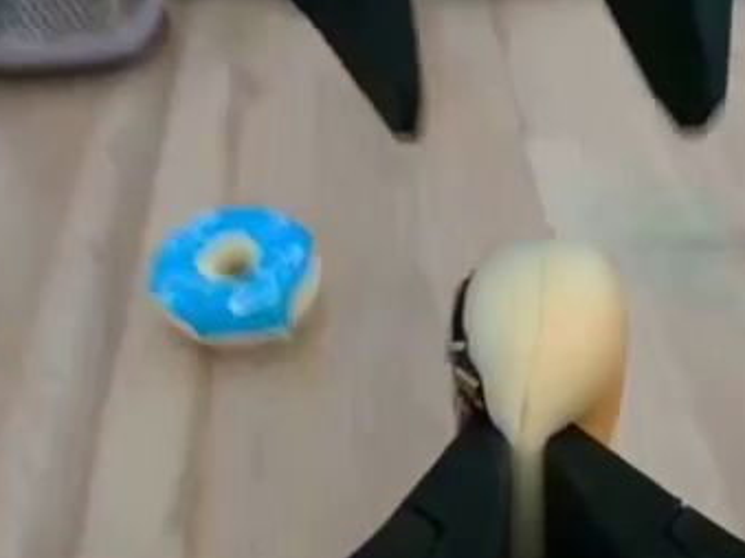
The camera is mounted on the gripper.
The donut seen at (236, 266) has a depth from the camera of 36 centimeters.
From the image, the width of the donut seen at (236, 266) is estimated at 8 centimeters.
